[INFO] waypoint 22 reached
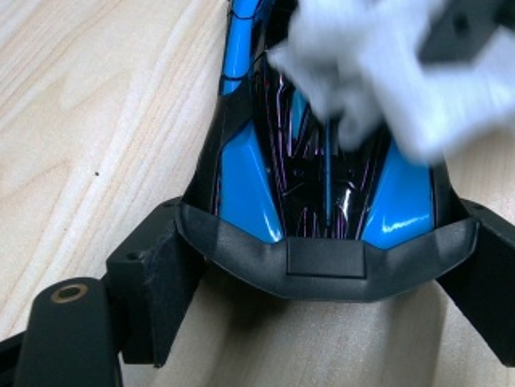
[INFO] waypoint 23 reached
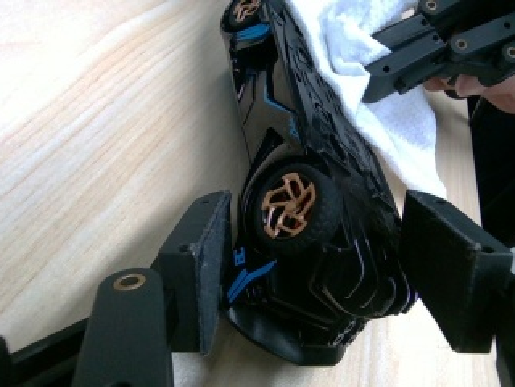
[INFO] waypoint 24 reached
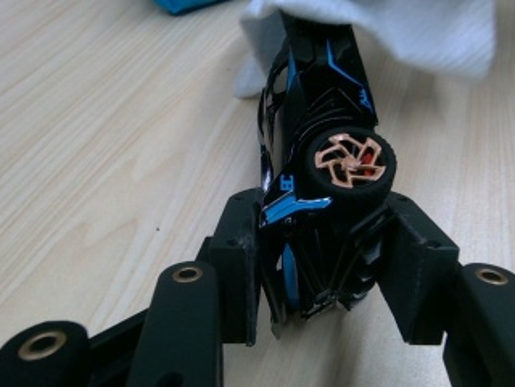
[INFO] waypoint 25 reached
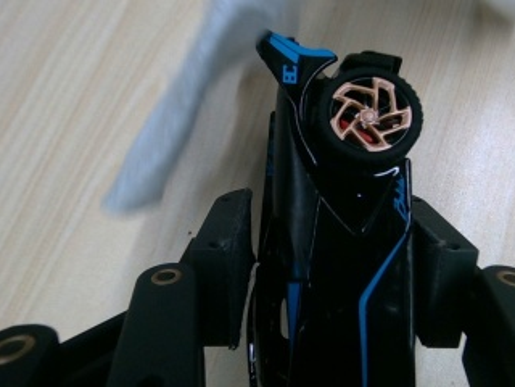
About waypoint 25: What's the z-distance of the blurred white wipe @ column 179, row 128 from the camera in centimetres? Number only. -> 15.1
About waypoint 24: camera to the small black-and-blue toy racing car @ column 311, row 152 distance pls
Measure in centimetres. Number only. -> 7.4
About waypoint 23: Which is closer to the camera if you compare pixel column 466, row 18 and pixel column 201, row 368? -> pixel column 201, row 368
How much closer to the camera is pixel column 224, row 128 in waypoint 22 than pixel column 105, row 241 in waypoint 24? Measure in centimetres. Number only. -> 7.2
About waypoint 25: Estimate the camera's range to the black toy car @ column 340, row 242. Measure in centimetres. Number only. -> 7.4
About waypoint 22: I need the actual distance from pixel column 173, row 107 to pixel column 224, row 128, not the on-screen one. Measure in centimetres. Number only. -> 5.7
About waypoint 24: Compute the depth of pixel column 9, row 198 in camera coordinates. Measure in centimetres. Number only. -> 17.5
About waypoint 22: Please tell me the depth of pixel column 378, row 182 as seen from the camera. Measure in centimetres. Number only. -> 7.4
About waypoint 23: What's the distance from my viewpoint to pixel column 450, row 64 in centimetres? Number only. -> 14.6
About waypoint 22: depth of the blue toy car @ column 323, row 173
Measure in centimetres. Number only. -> 7.6
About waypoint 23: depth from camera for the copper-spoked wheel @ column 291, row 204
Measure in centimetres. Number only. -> 8.4
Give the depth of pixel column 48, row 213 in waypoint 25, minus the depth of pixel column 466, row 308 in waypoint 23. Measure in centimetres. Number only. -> 8.8
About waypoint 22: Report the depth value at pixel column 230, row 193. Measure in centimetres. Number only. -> 7.7
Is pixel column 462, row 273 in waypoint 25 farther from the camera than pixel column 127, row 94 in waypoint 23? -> Nope
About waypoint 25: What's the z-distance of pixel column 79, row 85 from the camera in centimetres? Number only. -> 16.6
